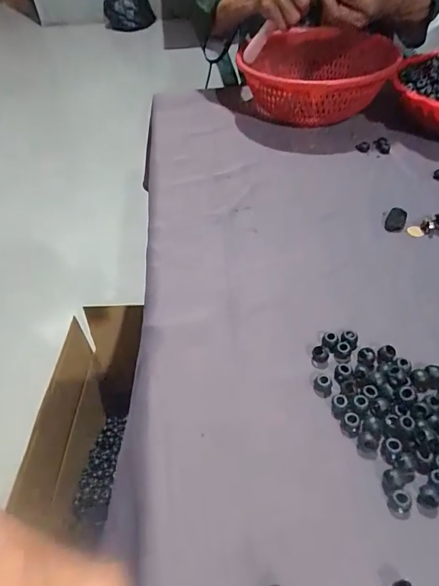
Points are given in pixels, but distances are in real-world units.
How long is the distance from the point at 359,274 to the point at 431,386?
15.4 cm

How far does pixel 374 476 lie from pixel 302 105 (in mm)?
560

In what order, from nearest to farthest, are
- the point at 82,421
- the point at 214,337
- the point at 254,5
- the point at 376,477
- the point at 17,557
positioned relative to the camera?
the point at 17,557, the point at 376,477, the point at 214,337, the point at 254,5, the point at 82,421

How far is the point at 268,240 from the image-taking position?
0.505m

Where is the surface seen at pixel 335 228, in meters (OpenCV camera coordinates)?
(0.144, -0.081, 0.517)

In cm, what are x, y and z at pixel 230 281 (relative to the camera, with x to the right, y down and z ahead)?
(1.2, -1.3, 46.5)

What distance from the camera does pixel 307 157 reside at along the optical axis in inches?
24.85

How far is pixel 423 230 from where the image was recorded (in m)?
0.506

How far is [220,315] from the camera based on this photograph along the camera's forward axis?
441mm

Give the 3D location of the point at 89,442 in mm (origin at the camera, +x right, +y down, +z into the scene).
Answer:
(-238, 273, 757)

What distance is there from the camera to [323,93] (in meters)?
0.602

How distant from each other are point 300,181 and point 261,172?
0.239 feet

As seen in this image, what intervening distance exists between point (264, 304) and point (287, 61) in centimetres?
54.6

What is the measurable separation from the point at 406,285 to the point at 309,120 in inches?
13.67

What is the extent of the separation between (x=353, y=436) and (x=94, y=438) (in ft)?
1.852

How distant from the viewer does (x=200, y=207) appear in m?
0.554

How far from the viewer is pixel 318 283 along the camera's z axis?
466 millimetres

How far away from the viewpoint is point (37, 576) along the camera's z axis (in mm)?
218

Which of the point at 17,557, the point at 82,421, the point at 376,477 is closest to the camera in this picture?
the point at 17,557

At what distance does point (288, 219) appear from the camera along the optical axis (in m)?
0.527

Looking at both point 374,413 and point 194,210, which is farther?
point 194,210

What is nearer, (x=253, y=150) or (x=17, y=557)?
(x=17, y=557)

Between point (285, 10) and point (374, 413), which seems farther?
point (285, 10)
